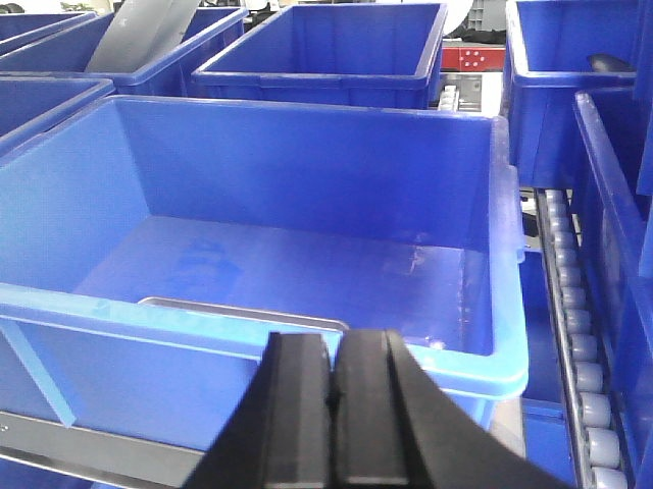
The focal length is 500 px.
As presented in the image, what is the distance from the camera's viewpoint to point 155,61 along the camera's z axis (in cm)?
78.7

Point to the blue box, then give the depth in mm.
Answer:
[307, 173], 589 mm

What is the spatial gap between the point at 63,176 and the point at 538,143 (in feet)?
1.93

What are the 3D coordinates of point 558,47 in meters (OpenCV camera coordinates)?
(0.438, -0.340, 0.960)

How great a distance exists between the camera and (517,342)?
0.27 m

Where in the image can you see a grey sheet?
[138, 35]

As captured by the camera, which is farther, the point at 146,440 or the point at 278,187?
the point at 278,187

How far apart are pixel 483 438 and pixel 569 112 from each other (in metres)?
0.67

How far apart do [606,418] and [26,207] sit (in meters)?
0.57

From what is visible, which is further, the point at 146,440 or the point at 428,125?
the point at 428,125

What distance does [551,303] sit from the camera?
57.2 centimetres

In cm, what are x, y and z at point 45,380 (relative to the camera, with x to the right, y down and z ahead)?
(-20.6, 11.3, 37.6)

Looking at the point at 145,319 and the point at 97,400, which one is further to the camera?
the point at 97,400

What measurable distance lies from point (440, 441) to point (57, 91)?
766mm

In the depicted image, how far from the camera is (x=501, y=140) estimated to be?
46.9 cm

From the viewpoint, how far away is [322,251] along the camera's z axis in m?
0.60

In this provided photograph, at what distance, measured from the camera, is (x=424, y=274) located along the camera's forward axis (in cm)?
55.3

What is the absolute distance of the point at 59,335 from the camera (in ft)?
1.11

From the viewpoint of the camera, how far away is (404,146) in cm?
54.0

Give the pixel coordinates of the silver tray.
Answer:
(236, 311)
